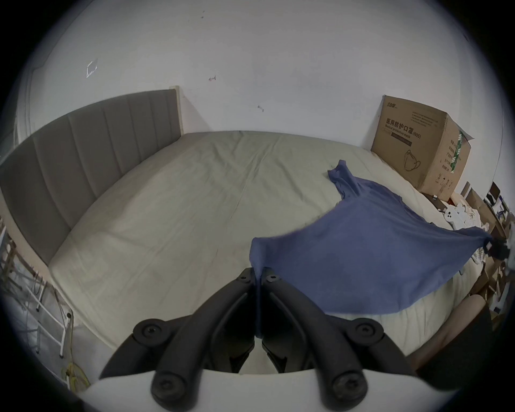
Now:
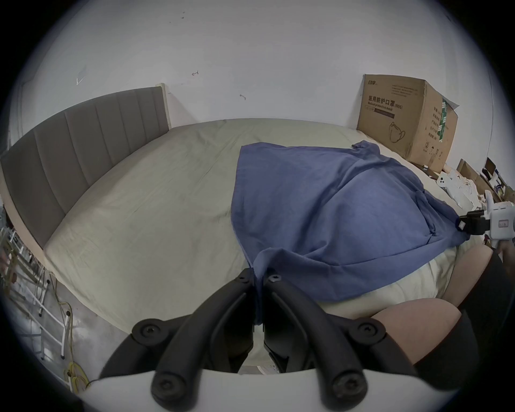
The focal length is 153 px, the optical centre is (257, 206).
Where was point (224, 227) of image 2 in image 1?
hidden
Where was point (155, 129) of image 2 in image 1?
[168, 136]
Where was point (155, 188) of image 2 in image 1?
[177, 225]
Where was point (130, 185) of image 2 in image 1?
[145, 213]
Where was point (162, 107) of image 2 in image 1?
[175, 111]
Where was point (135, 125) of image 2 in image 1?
[147, 131]
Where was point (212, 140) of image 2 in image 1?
[232, 161]
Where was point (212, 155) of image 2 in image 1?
[236, 184]
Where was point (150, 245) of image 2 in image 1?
[187, 303]
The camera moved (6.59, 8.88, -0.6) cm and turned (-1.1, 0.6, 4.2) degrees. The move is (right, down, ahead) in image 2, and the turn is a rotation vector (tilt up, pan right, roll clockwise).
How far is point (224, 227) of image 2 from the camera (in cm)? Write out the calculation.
Same point in image 1: hidden, so can't triangulate
Estimated depth ≈ 21.9 cm
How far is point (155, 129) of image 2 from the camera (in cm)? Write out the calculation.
Same point in image 1: (168, 136)
Lens distortion: too large to triangulate
Estimated depth ≈ 76.7 cm
